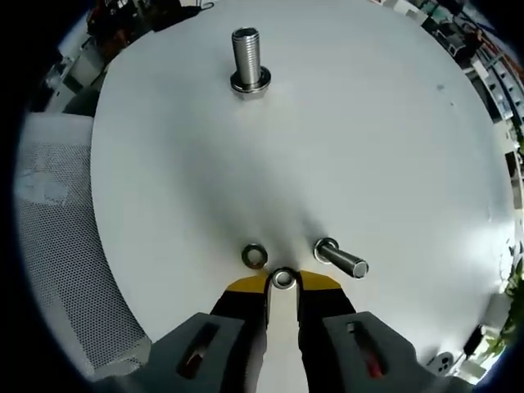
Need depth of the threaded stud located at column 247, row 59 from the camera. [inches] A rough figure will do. around 4 in
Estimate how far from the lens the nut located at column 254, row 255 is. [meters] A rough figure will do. around 0.12 m
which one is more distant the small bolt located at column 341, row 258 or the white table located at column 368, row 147 the white table
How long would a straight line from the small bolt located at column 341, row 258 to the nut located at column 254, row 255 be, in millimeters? around 63 mm
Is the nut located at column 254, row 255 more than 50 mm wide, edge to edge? no
